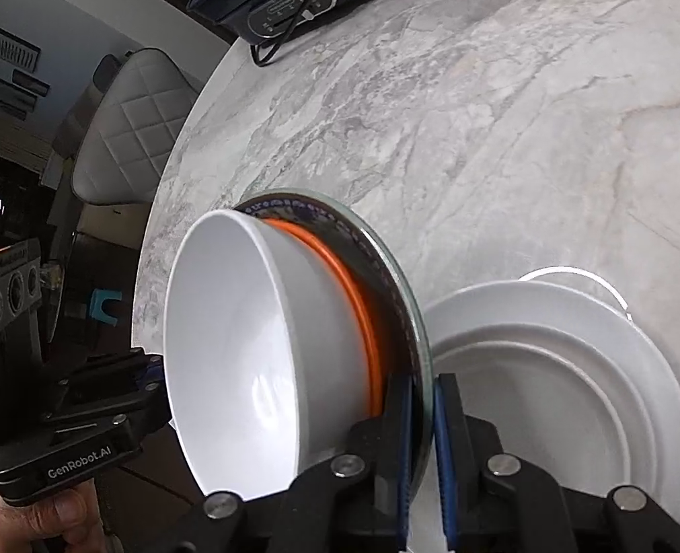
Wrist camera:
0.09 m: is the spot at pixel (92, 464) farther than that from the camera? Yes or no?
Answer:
yes
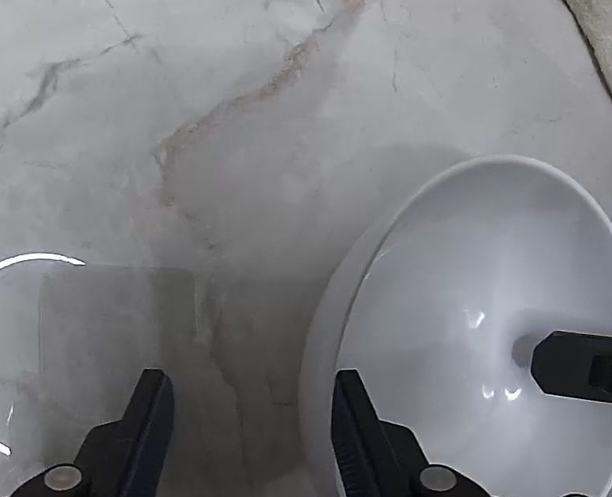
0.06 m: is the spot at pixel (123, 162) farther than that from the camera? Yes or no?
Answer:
yes
